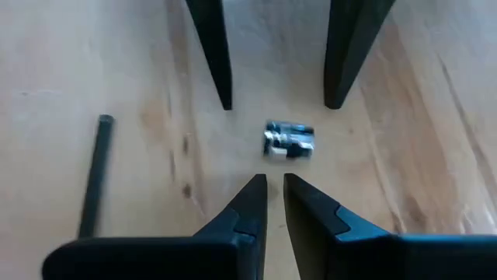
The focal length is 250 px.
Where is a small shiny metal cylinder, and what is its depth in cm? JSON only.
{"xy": [289, 137], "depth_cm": 10.9}
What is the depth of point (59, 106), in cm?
12.2
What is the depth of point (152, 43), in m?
0.128
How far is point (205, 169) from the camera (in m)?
0.116
